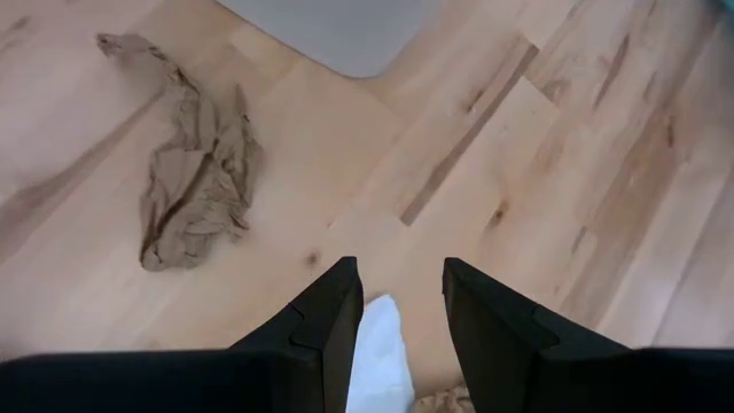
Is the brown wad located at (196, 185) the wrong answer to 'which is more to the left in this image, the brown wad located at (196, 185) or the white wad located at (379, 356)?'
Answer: no
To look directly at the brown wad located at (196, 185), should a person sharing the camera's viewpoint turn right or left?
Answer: left
